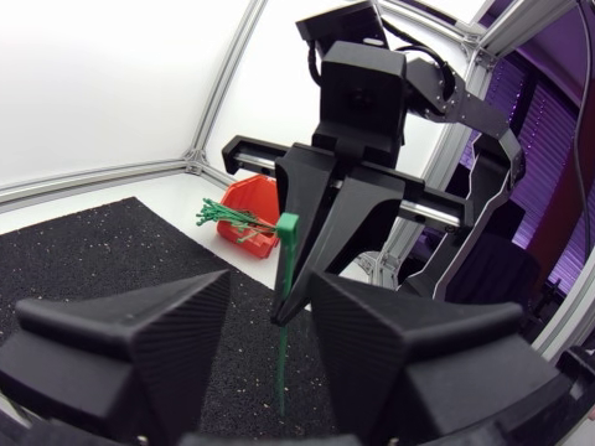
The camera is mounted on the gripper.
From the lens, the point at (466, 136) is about 66.4 cm away.
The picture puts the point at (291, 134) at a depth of 83.5 cm.
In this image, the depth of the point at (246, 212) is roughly 76.1 cm.
